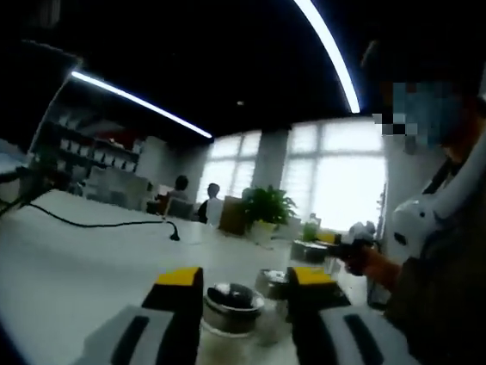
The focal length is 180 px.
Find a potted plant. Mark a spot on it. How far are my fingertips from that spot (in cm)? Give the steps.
Where the fingertips would meet: pixel (242, 258), depth: about 12.4 cm
Potted plant: pixel (267, 206), depth: about 113.3 cm
Ahead = object depth - fingertip depth = 113.3 - 12.4 = 100.9 cm
Right of the fingertips: about 14.0 cm
Down from the fingertips: about 5.9 cm
Distance = sqrt(ahead^2 + right^2 + down^2) = sqrt(100.9^2 + 14.0^2 + 5.9^2) = 102.0 cm
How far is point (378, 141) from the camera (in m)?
2.12
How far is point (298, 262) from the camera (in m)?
0.24
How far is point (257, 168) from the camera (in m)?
3.43
